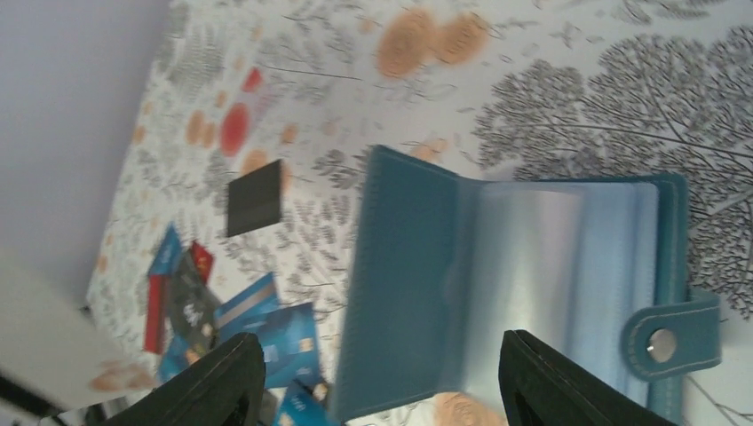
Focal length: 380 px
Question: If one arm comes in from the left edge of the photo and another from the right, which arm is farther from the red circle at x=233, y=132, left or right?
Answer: Right

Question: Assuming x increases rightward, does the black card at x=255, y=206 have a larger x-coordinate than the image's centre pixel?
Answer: No

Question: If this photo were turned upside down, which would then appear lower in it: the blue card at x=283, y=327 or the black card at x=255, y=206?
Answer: The black card

